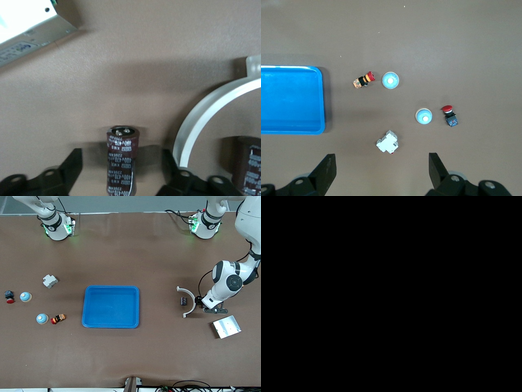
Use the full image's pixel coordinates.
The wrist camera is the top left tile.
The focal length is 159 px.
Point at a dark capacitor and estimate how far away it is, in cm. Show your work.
Location: (121, 157)
Edge pixels: (107, 160), (135, 160)
Apparent size = 135 − 107 = 28 px
Actual size ≈ 2.4 cm
Distance from the camera = focal length × actual size / apparent size = 159 × 2.4 / 28 = 13.6 cm
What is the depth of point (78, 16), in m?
0.140
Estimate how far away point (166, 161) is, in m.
0.132
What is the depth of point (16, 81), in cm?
15.1
